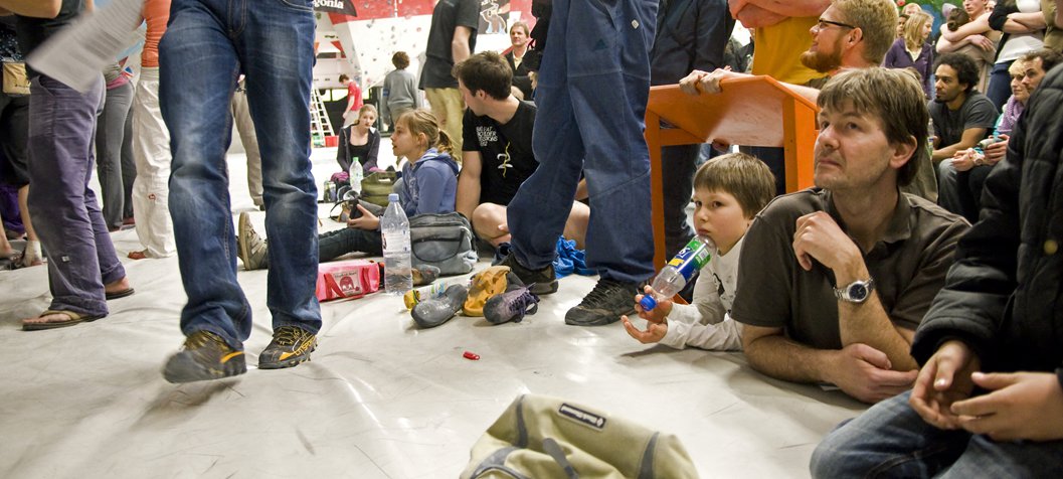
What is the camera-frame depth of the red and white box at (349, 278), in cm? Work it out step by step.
Edges: (316, 283), (382, 274)
Actual span across the view ≈ 25.8 cm
Span in pixels = √((382 - 316)² + (283 - 274)²) = 67 px
Focal length ≈ 770 px
Distance from the camera = focal length × actual span / span in pixels = 770 × 25.8 / 67 = 296.5 cm
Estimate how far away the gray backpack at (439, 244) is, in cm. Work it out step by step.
Edges: (411, 256), (478, 256)
Actual span across the view ≈ 29.3 cm
Span in pixels = 478 - 411 = 67 px
Distance from the camera = focal length × actual span / span in pixels = 770 × 29.3 / 67 = 336.7 cm
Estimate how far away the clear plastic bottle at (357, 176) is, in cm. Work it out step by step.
Edges: (357, 157), (357, 194)
Actual span across the view ≈ 30.9 cm
Span in pixels = 194 - 157 = 37 px
Distance from the camera = focal length × actual span / span in pixels = 770 × 30.9 / 37 = 643.1 cm
